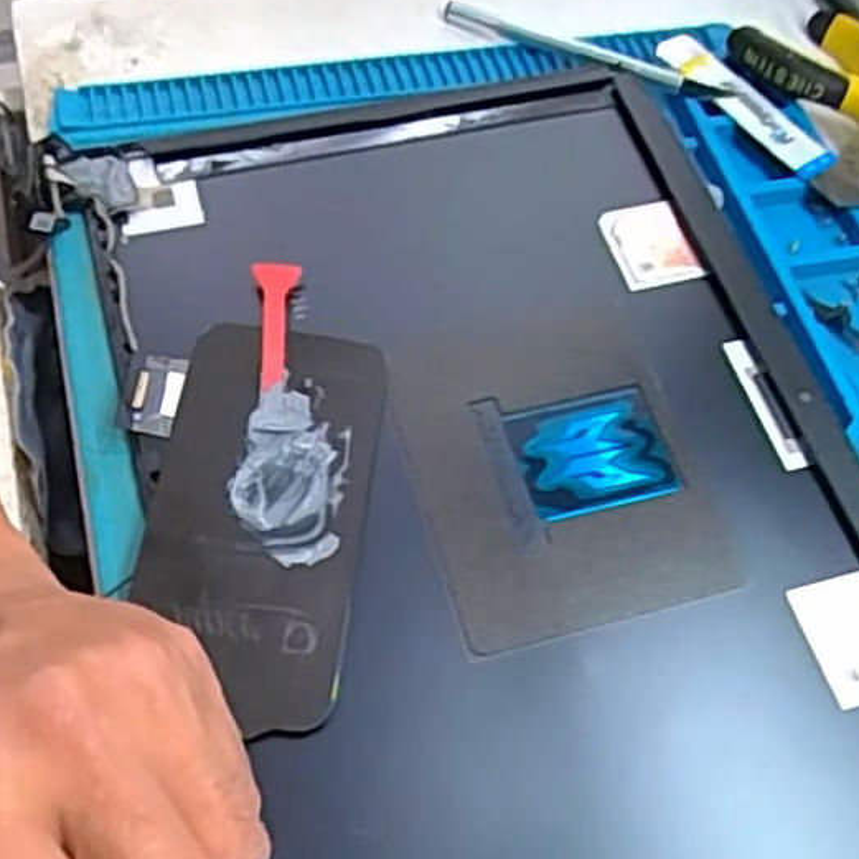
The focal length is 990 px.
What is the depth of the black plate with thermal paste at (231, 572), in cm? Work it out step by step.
Opposite edges: (316, 334), (249, 742)
True size ≈ 13.6 cm
Size in pixels = √((316 - 249)² + (742 - 334)²) = 413 px
Depth = focal length · true size / size in pixels = 990 · 13.6 / 413 = 32.6 cm
